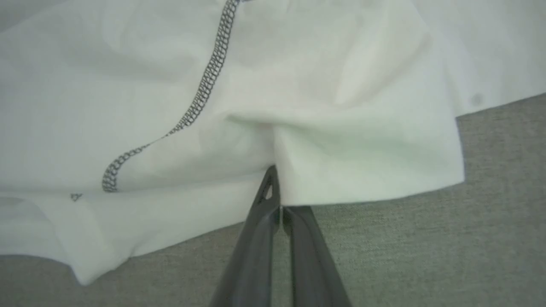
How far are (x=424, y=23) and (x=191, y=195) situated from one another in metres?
0.149

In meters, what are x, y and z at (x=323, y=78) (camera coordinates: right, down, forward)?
(0.027, -0.039, 0.108)

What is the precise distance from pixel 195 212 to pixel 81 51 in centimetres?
11.5

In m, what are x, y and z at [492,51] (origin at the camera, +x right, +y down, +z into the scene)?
(0.118, -0.055, 0.106)

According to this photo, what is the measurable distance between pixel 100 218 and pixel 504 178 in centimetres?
21.3

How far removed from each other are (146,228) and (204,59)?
9.6 centimetres

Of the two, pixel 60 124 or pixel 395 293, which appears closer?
pixel 395 293

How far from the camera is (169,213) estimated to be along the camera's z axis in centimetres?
11.0

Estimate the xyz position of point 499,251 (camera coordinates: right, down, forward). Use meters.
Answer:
(0.111, 0.048, 0.096)

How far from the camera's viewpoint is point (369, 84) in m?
0.104

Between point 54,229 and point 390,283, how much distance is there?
0.180 m

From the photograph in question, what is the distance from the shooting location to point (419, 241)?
0.326ft

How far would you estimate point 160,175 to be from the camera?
4.10 inches

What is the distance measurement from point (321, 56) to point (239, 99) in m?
0.049

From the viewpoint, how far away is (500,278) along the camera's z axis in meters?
0.094

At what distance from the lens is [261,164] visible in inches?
4.05

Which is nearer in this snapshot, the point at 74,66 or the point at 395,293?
the point at 395,293

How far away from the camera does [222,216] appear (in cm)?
10.9

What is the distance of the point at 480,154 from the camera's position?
0.103 metres

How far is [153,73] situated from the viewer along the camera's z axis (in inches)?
4.56
